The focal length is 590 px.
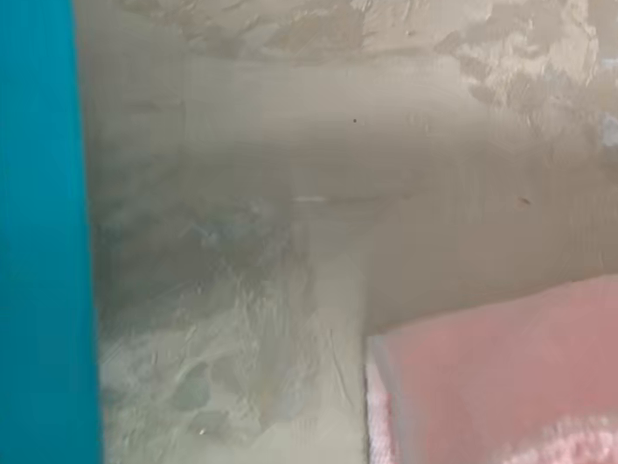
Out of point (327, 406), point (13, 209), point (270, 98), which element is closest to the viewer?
point (13, 209)

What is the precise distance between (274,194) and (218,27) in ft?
0.238

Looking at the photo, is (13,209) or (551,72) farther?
(551,72)

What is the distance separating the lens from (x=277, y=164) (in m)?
0.245

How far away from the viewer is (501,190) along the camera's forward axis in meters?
0.233

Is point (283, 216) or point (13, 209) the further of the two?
point (283, 216)

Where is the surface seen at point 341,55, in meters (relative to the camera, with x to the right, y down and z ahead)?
(0.013, -0.071, 0.250)

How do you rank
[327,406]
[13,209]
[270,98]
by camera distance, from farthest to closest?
[270,98], [327,406], [13,209]

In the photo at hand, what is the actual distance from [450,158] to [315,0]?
3.48 inches

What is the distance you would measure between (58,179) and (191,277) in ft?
0.341

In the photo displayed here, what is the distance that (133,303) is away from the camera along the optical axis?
0.243 metres

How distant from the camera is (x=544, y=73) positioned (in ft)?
0.783

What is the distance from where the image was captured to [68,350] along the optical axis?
135 millimetres

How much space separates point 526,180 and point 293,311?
102 millimetres

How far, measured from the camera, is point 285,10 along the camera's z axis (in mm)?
256

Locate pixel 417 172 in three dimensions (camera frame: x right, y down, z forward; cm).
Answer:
(4.4, -2.3, 23.8)

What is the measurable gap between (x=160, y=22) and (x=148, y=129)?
0.044 metres

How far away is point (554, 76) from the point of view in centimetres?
23.8

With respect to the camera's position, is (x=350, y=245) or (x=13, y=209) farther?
(x=350, y=245)

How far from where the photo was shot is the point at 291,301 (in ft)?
0.775

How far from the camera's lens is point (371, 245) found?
23.6 cm

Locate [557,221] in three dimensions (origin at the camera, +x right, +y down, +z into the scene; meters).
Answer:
(0.100, -0.003, 0.228)

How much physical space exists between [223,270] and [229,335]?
22 millimetres
